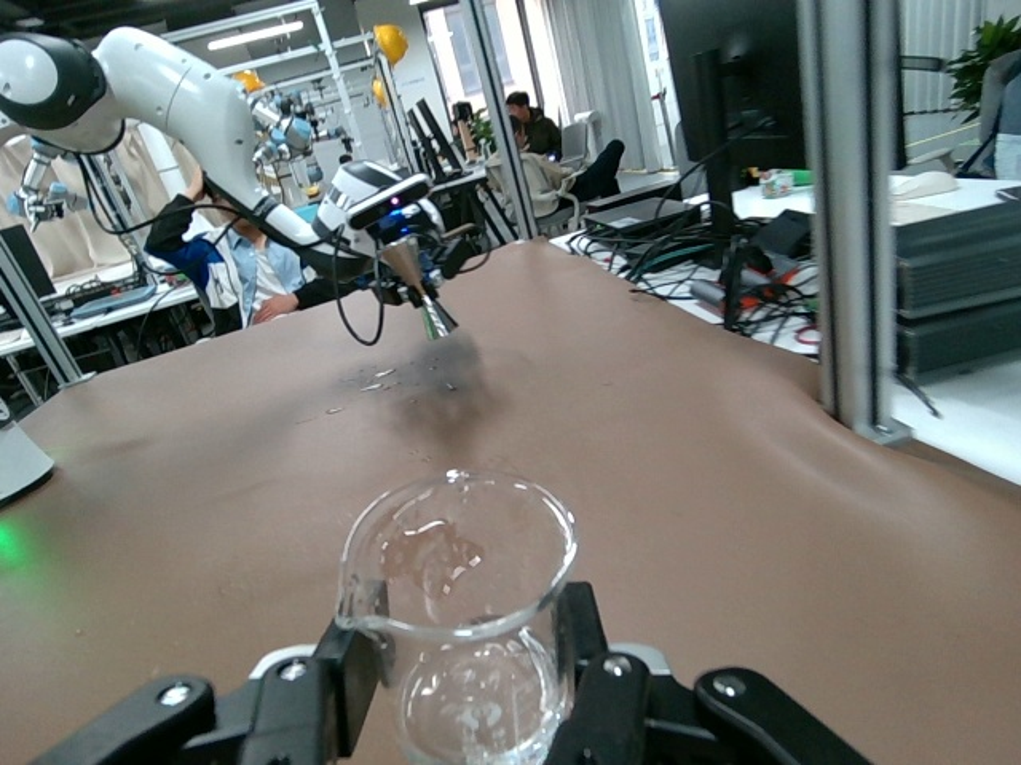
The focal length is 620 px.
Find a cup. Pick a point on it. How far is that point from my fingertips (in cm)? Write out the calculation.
Where the fingertips would meet: at (473, 609), depth ≈ 16.4 cm
Cup: at (458, 558), depth ≈ 15.9 cm
Ahead = object depth − fingertip depth = 15.9 − 16.4 = -0.5 cm
Right of the fingertips ≈ -0.4 cm
Down from the fingertips ≈ -1.5 cm
Total distance = √(ahead² + right² + down²) = √((-0.5)² + (-0.4)² + (-1.5)²) = 1.6 cm
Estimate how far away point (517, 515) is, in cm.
15.9
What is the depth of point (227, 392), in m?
1.069
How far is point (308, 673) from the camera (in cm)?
11.4
